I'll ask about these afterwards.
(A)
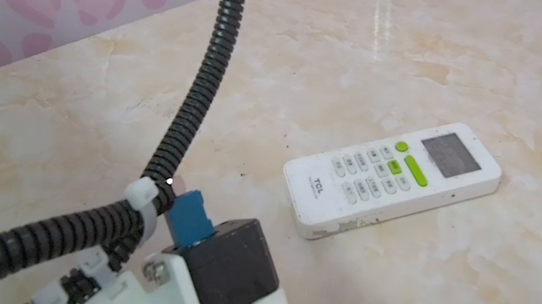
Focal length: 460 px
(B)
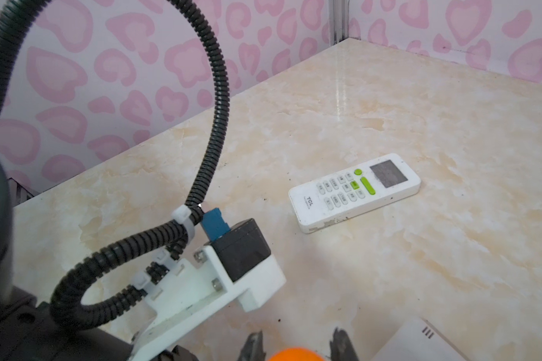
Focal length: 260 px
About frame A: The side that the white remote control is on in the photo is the right.
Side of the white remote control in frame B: right.
